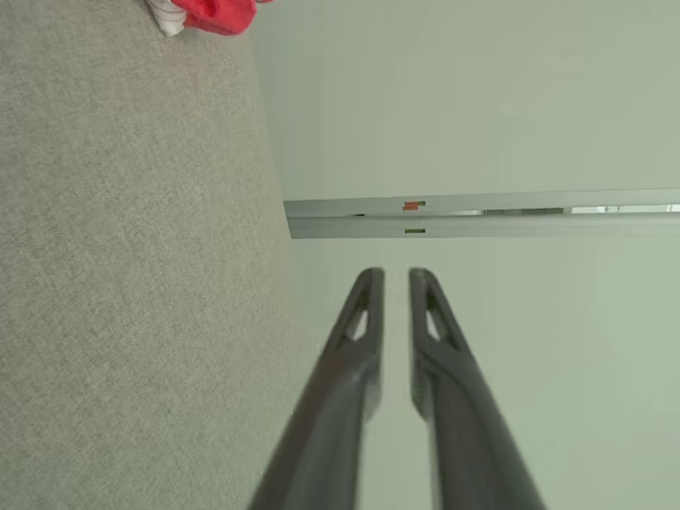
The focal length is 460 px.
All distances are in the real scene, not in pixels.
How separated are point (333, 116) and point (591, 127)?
0.396 m

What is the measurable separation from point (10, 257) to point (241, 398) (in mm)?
199

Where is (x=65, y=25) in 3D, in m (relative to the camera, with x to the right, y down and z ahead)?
(-0.108, -0.090, 0.185)

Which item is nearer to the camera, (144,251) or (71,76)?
(71,76)

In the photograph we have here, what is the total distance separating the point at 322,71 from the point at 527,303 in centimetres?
54.5

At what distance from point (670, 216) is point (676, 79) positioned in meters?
0.223

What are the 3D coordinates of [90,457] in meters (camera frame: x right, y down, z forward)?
(-0.103, 0.084, 0.195)

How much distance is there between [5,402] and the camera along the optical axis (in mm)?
160

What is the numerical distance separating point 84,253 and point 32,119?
53 millimetres

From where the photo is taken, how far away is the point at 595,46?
606mm

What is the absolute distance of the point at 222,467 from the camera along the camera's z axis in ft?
0.982

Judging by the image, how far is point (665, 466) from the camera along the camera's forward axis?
3.200ft

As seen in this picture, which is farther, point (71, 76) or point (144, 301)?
point (144, 301)

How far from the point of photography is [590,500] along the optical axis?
3.502 ft

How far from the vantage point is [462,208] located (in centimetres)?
75.8

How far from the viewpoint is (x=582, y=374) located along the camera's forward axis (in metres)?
0.884

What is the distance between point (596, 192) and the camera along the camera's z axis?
704 millimetres

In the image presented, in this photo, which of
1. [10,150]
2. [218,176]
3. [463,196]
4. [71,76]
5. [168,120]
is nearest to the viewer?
[10,150]

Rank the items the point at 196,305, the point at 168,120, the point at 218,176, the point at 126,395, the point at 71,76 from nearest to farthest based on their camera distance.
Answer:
the point at 71,76, the point at 126,395, the point at 168,120, the point at 196,305, the point at 218,176

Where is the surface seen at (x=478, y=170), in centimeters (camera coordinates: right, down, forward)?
(22.6, -13.8, 72.0)

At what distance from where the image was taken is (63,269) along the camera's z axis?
0.183 m

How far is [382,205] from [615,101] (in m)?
0.391

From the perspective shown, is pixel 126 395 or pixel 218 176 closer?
pixel 126 395
